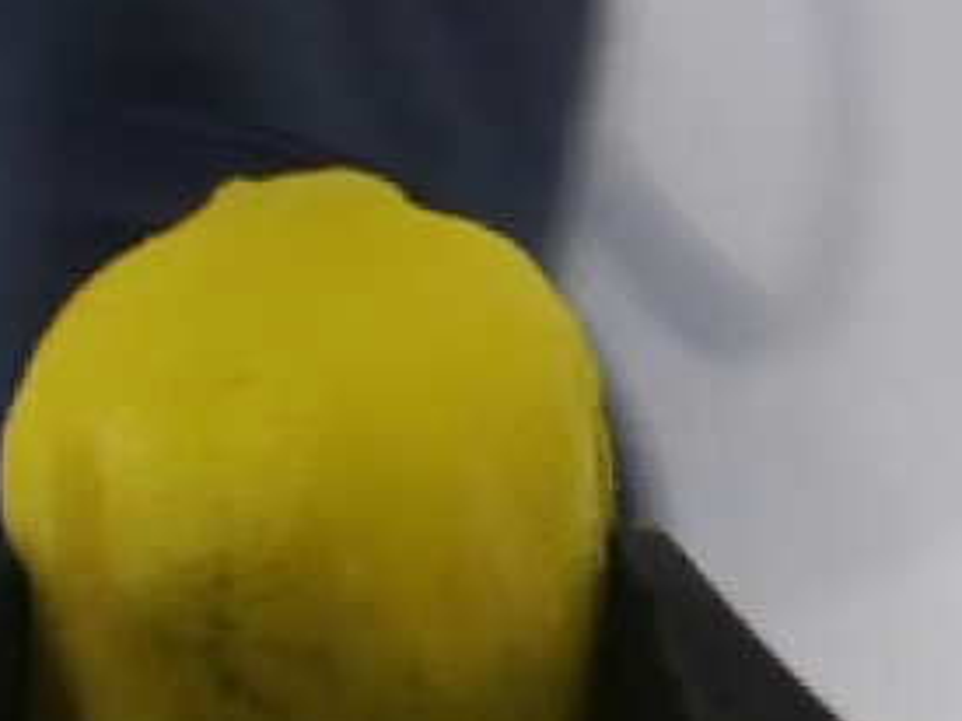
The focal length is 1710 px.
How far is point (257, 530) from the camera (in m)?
0.10
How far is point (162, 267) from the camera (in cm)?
11.6
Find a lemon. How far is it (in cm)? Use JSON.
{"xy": [306, 463], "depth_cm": 10.5}
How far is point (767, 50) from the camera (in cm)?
35.9
